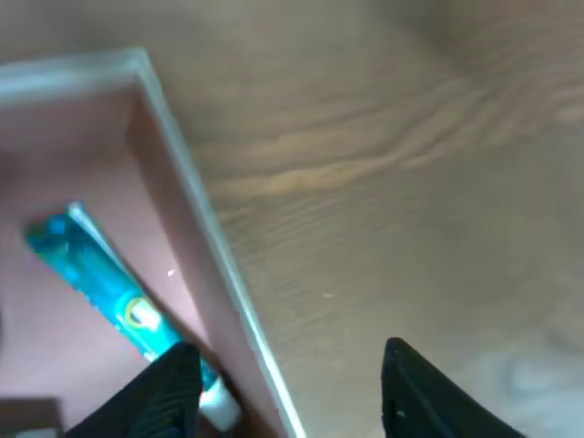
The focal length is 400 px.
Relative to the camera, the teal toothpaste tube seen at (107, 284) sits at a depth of 20.9 cm.
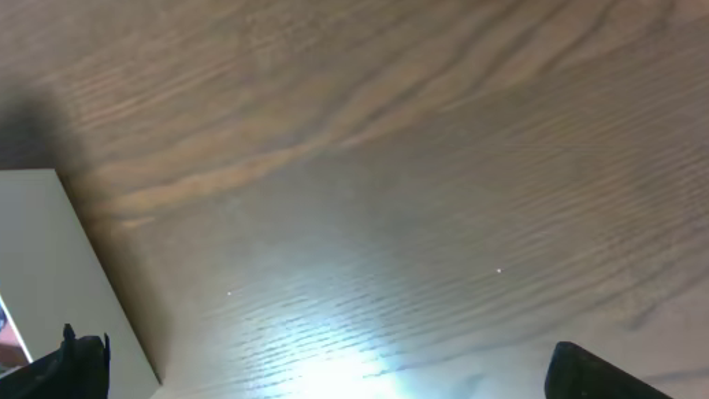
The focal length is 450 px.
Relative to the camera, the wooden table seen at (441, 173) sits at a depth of 30.4 cm.
